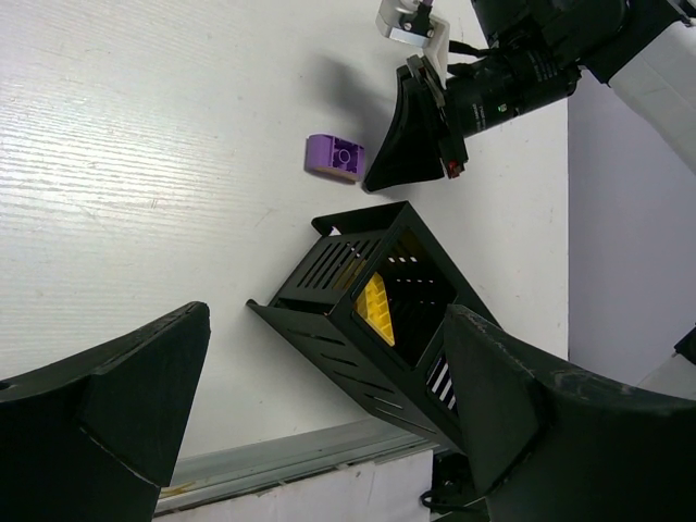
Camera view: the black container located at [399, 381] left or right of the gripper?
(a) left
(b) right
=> b
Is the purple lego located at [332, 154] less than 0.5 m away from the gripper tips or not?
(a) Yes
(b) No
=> a
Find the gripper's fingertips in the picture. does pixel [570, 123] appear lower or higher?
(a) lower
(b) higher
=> b
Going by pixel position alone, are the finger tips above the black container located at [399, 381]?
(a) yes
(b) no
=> a
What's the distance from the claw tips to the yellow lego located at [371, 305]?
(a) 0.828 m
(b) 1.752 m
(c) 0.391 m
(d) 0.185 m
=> d
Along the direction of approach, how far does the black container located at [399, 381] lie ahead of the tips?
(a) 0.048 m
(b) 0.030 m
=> a
